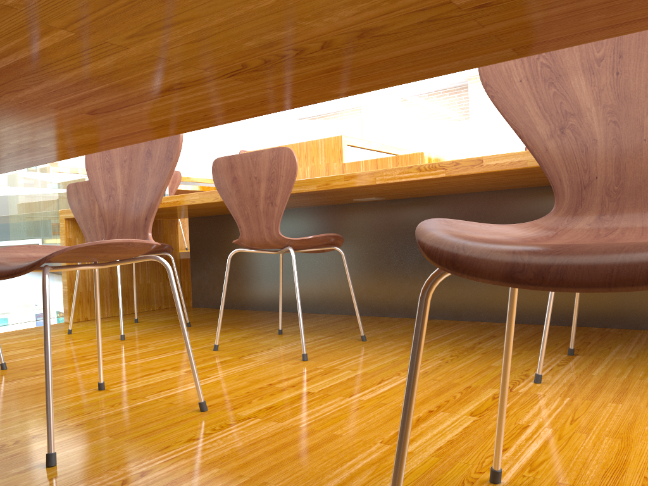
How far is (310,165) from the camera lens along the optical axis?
3.21 metres

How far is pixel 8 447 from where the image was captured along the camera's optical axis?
3.65 feet

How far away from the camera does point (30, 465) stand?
1016 millimetres

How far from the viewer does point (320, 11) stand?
43cm

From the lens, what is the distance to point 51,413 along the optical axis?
1.02 meters

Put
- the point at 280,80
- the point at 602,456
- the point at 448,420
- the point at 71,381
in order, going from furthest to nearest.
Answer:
the point at 71,381
the point at 448,420
the point at 602,456
the point at 280,80

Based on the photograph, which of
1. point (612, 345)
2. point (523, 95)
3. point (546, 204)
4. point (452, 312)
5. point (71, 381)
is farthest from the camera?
point (452, 312)

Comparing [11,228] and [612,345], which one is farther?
[11,228]

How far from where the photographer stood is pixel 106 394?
4.88ft

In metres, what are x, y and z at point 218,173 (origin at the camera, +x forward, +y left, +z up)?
(2.01, 0.38, 0.25)

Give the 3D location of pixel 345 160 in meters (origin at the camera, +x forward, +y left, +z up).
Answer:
(3.09, -0.12, 0.46)

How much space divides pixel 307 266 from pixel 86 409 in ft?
5.54

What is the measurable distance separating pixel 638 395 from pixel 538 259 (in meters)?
0.99

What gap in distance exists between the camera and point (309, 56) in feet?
1.73

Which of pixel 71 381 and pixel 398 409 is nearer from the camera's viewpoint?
pixel 398 409

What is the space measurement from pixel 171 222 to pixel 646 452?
304cm

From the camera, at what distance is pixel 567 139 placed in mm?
756

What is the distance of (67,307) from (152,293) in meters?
0.53

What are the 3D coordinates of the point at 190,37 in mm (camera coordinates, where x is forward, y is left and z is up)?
(465, 111, 171)

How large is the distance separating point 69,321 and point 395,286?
173cm

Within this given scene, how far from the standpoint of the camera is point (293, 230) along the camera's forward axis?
2993mm

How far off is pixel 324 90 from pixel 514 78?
12.5 inches
